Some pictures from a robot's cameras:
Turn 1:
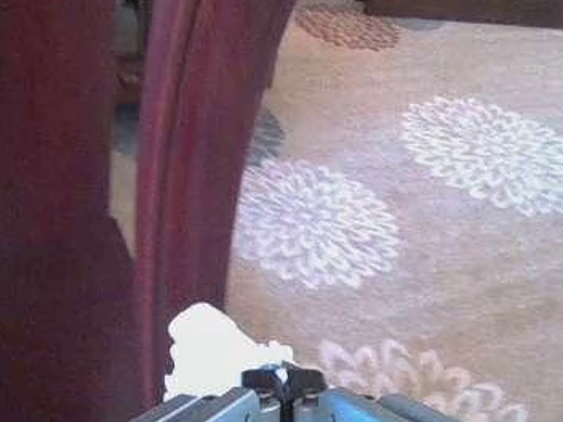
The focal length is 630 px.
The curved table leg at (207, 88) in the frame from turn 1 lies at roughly 0.364 meters from the camera.
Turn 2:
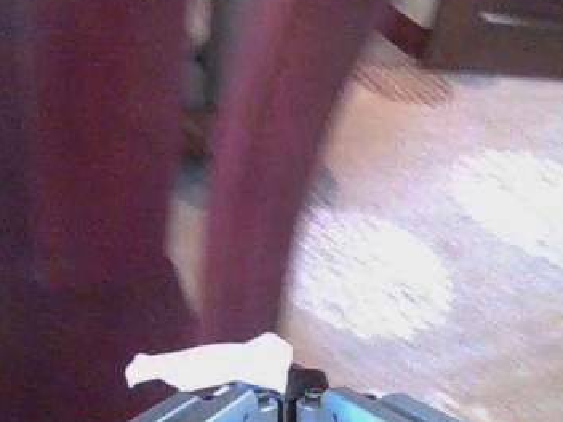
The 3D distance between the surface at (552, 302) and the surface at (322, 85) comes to 0.897 meters.
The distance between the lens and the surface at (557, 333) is 1.052 meters.
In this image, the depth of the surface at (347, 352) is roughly 0.934 meters.
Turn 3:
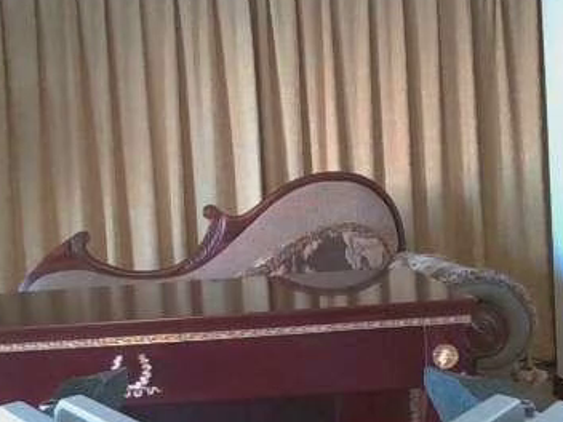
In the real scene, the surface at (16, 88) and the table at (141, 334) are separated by 2.491 meters, point to point.
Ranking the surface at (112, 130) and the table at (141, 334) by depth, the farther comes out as the surface at (112, 130).
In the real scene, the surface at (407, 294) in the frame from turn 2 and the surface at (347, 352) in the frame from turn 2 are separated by 0.183 meters, point to point.
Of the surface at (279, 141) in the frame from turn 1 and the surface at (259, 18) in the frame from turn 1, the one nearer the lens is the surface at (259, 18) in the frame from turn 1.
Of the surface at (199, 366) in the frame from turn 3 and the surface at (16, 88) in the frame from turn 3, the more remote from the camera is the surface at (16, 88) in the frame from turn 3.
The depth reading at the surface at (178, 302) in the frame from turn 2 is 0.865 meters.
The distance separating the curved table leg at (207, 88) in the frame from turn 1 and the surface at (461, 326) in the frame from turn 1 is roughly 0.709 meters.
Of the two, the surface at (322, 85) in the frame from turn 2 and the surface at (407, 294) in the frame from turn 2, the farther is the surface at (407, 294) in the frame from turn 2.
